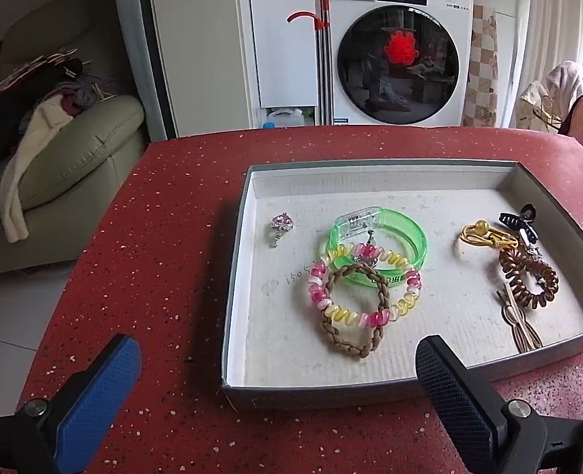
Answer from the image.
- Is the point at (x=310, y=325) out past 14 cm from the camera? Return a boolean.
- True
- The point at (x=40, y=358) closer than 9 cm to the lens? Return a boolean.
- False
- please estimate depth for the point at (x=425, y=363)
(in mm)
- It's about 101 mm away.
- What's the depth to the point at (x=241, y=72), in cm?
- Depth: 90.2 cm.
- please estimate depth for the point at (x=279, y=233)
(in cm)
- Maybe 26.9 cm.
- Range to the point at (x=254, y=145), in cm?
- It's about 42.2 cm away.
